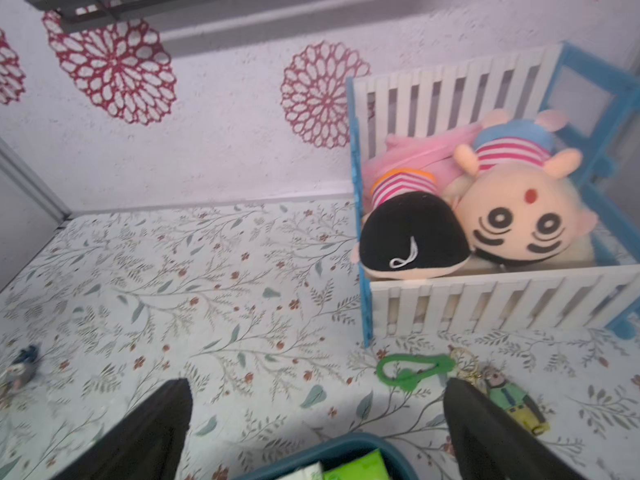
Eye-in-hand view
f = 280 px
(1) Please report the distance between the lens and the green clip at column 409, row 377.
Solution: Looks like 0.324 m.
(2) Gripper needs to go left or right to reach the green clip at column 409, row 377?
Solution: right
